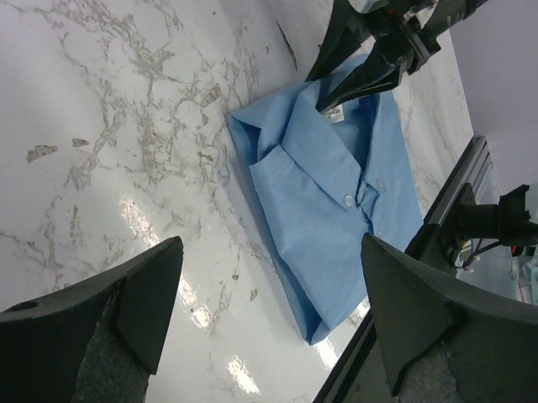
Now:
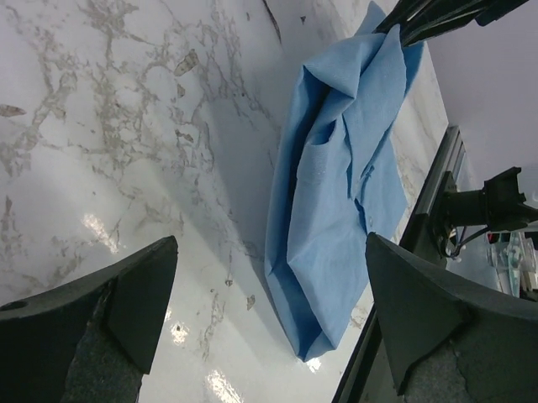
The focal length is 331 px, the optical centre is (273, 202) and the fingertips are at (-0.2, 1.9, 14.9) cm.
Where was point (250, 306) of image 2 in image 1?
[252, 298]
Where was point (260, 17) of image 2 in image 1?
[278, 49]
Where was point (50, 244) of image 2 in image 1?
[101, 240]
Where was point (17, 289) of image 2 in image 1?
[79, 271]
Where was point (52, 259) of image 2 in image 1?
[102, 251]
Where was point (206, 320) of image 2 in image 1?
[214, 305]
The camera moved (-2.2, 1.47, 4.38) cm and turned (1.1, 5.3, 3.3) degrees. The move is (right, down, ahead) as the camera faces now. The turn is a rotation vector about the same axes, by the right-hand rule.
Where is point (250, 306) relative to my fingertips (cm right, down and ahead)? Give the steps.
Same point in image 1: (252, 298)
Lens distortion: small
With the camera's turn undone = (252, 298) rotated by (-1.1, -5.3, -3.3) degrees = (227, 308)
Shift in x = 227 - 250 = -23 px
Pixels from centre = 227 - 273 = -46 px
Depth = (focal length · move right - pixels from centre · move ahead) / shift = (331 · (-2.2) - (-46) · 4.38) / (-23) = (-728.2 - (-201.48)) / (-23) = -526.72 / (-23) = 22.9 cm
Right of the camera = (x - centre x) · depth / focal length = (250 - 273) · 22.9 / 331 = -1.6 cm
Down from the camera = (y - centre y) · depth / focal length = (306 - 202) · 22.9 / 331 = 7.2 cm
Offset = (right, down, depth) - fingertips = (-1.6, 7.2, 22.9) - (-0.2, 1.9, 14.9) = (-1.4, 5.3, 8.0) cm
Would closing now pinch that exact spot? no
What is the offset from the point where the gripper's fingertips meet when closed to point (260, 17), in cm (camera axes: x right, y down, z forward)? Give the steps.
Same point in image 1: (278, 49)
Lens distortion: small
With the camera's turn undone = (278, 49) rotated by (-1.1, -5.3, -3.3) degrees = (239, 57)
Shift in y = 57 - 17 = 40 px
Pixels from centre = 57 - 202 = -145 px
Depth = (focal length · move down - pixels from centre · move ahead) / shift = (331 · 1.47 - (-145) · 4.38) / 40 = (486.57 - (-635.1)) / 40 = 1121.67 / 40 = 28.0 cm
Right of the camera ≈ -1.2 cm
Down from the camera ≈ -15.9 cm
Offset = (right, down, depth) - fingertips = (-1.2, -15.9, 28.0) - (-0.2, 1.9, 14.9) = (-1.0, -17.8, 13.1) cm
Would closing now pinch that exact spot? no
